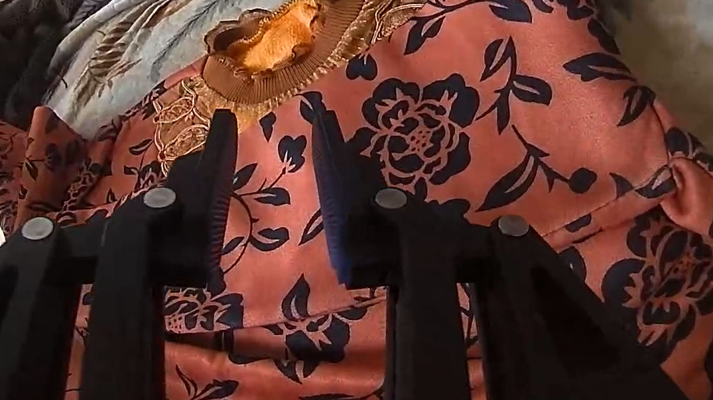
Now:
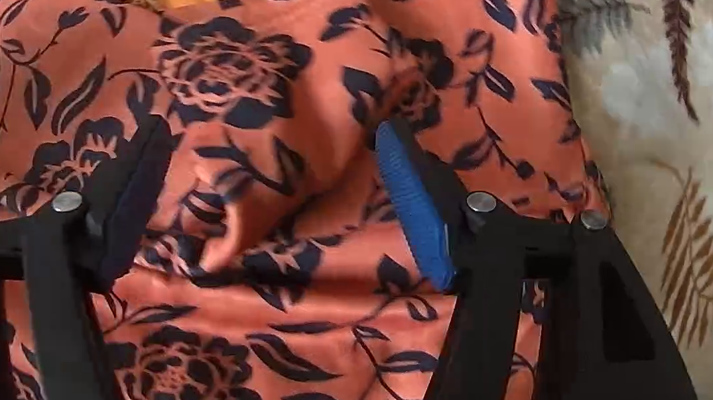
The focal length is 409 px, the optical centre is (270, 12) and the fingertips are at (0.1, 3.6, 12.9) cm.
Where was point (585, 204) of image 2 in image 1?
[678, 192]
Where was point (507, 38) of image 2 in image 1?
[526, 33]
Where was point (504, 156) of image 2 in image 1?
[553, 172]
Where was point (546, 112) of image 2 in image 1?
[593, 96]
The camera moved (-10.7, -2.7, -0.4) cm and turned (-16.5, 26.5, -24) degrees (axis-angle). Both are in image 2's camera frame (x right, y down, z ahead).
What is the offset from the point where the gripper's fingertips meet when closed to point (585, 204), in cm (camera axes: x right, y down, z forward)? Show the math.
Same point in image 1: (678, 192)
Lens distortion: too large to triangulate
Depth ≈ 15.1 cm
Right of the camera ≈ 16.9 cm
Down from the camera ≈ 10.3 cm
From the fingertips = (right, down, depth) - fingertips = (16.9, 10.3, 15.1) - (0.1, 3.6, 12.9) = (16.8, 6.7, 2.2) cm
Would closing now pinch that exact spot? no
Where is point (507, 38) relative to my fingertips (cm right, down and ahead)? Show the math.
Same point in image 1: (526, 33)
Lens distortion: noticeable, but triangulation still works here
Without the rotation = (526, 33) rotated by (16.5, -26.5, 24) degrees = (311, -27)
Disparity in x = 311 - 507 = -196 px
Pixels from centre = 311 - 270 = 41 px
Depth = (focal length · move right - pixels from centre · move ahead) / disparity = (409 · (-10.7) - 41 · (-0.4)) / (-196) = (-4376.3 - (-16.4)) / (-196) = -4359.9 / (-196) = 22.2 cm
Right of the camera ≈ 14.6 cm
Down from the camera ≈ 1.6 cm
From the fingertips = (right, down, depth) - fingertips = (14.6, 1.6, 22.2) - (0.1, 3.6, 12.9) = (14.5, -2.0, 9.3) cm
Would closing now pinch that exact spot? no
